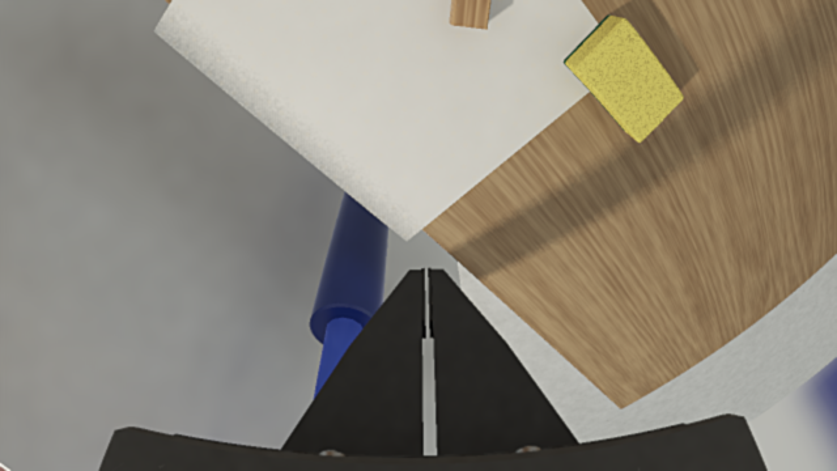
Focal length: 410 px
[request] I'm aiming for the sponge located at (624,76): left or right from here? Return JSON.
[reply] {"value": "right"}
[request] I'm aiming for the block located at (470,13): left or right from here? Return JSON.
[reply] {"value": "right"}
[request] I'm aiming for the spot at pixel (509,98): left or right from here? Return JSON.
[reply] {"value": "right"}
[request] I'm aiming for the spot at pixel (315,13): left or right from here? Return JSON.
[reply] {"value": "left"}
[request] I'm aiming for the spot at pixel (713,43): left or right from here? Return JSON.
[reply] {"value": "right"}
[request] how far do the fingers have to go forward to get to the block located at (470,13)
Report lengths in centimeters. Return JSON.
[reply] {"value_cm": 23.7}
